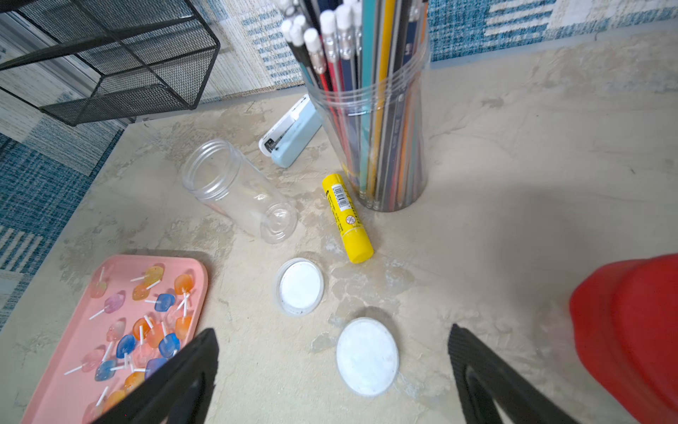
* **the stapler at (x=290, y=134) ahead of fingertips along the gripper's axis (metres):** 0.268
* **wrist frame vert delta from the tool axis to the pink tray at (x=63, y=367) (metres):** down by 0.222
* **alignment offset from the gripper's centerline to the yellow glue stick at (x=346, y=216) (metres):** right by 0.010 and down by 0.028
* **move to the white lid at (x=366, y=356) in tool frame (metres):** right by 0.026, down by 0.107 and forward by 0.068
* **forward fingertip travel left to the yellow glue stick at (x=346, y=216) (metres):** 0.157
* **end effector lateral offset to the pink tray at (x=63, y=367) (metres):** left by 0.356
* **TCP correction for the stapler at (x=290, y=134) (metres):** left by 0.063 and up by 0.029
